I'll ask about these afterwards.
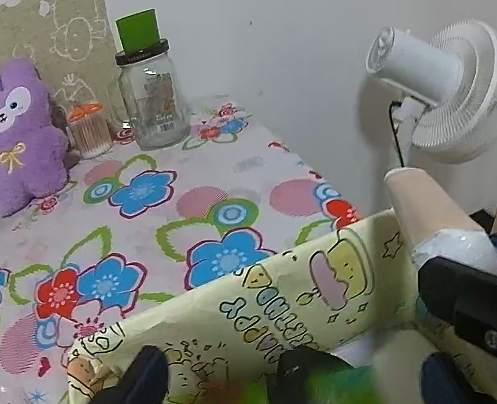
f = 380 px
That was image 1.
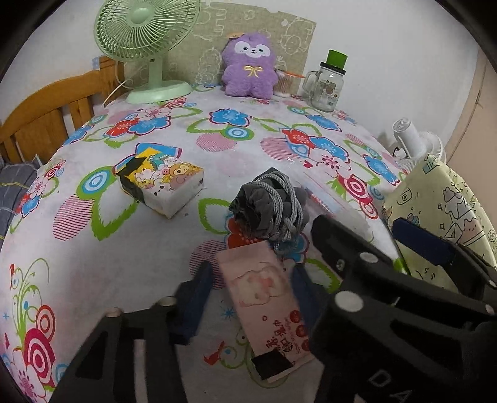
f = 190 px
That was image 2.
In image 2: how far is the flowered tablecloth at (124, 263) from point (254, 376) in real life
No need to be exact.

About 12 cm

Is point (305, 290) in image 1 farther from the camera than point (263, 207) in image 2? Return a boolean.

True

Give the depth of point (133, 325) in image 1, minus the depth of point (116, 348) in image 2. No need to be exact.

10 cm

